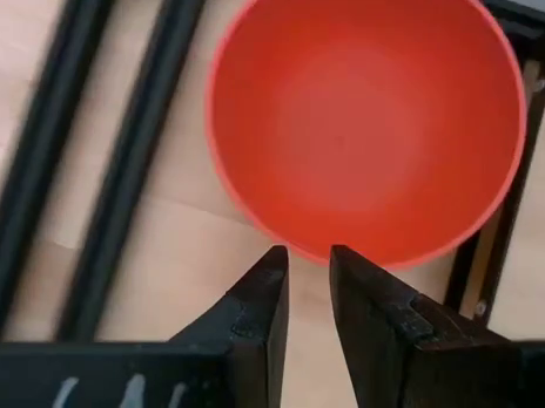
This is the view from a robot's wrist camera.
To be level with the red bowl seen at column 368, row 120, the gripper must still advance 12 centimetres.
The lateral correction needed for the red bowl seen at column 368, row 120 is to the right.
